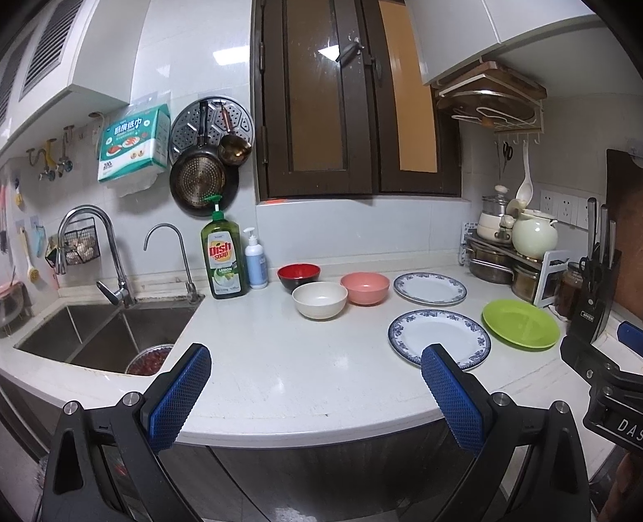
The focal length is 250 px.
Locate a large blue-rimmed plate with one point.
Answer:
[439,337]

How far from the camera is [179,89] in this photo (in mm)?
562

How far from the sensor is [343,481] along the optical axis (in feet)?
1.144

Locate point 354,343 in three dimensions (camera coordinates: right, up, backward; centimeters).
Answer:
(6.2, -15.3, -45.5)

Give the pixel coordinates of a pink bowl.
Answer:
(364, 287)

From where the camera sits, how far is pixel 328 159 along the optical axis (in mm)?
739

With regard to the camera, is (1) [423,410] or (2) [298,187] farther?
(2) [298,187]

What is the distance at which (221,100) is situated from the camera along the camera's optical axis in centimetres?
58.8

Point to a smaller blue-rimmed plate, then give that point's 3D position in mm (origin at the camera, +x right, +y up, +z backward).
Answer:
(429, 287), at (305, -73, -667)

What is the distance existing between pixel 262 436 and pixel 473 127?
1.021 meters

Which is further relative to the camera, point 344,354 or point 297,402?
point 344,354

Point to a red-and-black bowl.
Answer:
(298,275)

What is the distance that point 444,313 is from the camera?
1.677ft

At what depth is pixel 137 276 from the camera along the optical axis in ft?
2.354

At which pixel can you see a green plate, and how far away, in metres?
[521, 329], 0.415 metres

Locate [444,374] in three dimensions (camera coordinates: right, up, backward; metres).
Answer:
(0.048, -0.043, -0.083)

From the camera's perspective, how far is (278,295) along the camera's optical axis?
66.9 cm

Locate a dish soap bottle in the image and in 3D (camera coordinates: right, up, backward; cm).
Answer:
(224, 256), at (-25.1, 1.2, -62.5)

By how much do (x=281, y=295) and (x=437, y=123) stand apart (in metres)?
0.796

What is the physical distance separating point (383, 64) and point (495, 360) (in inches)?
35.98

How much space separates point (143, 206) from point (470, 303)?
3.266 ft

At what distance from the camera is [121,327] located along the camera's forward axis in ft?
1.985

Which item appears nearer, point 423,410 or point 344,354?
point 423,410
